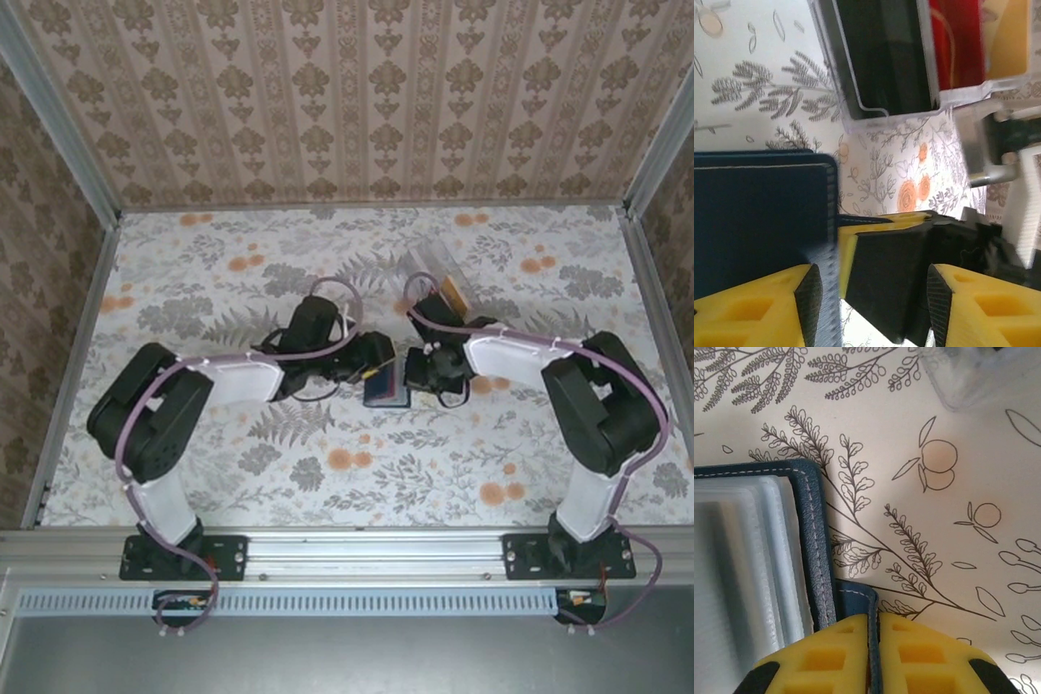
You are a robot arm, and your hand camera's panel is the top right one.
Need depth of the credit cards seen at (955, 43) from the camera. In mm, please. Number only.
165
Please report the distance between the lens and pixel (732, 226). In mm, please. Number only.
112
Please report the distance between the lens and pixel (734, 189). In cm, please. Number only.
11.0
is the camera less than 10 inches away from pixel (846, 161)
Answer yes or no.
yes
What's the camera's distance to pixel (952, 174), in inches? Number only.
14.9
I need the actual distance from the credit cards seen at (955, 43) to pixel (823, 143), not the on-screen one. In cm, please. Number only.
9.9
